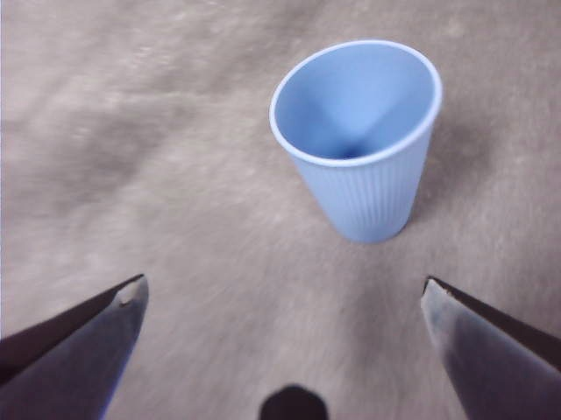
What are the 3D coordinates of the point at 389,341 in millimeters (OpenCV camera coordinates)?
(60, 78, 233)

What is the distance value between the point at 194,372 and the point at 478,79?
0.303 metres

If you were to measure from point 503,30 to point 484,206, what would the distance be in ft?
0.579

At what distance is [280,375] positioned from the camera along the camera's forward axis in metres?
0.238

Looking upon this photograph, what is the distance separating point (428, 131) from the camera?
0.184m

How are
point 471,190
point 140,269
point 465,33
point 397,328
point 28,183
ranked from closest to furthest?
point 397,328
point 471,190
point 140,269
point 465,33
point 28,183

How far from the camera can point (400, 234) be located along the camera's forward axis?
0.871ft

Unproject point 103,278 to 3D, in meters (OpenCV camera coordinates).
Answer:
(-0.142, 0.054, 0.308)

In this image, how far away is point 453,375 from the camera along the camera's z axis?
9.4cm

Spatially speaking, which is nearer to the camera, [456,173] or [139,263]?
[456,173]

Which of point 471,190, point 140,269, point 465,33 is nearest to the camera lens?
point 471,190

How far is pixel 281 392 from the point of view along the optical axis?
2.72 inches

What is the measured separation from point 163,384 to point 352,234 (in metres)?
0.155

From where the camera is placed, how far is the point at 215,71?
41.1 cm

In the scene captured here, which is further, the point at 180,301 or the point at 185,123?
the point at 185,123

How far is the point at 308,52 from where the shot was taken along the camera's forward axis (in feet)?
1.277

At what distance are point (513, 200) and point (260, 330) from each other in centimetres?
18.4

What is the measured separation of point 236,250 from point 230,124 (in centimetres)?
13.1

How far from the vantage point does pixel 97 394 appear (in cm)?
8.5

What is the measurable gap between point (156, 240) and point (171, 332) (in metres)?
0.079

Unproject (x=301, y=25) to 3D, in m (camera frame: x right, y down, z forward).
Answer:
(0.014, -0.191, 0.414)

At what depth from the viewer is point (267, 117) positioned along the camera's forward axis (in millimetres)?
357
